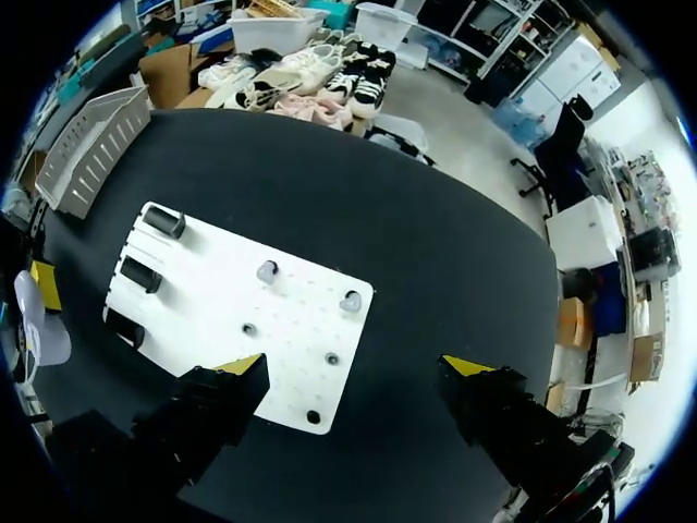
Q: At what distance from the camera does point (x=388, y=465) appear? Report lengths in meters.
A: Roughly 0.191 m from the viewpoint.
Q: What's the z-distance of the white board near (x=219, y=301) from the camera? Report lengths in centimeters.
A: 19.1 cm from the camera.
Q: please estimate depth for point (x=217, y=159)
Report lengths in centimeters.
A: 23.1 cm.
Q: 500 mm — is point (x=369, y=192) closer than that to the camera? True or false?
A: True
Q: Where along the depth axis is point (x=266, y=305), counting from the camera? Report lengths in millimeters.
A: Around 201 mm.
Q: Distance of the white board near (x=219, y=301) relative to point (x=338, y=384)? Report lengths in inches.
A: Close to 5.4 in.
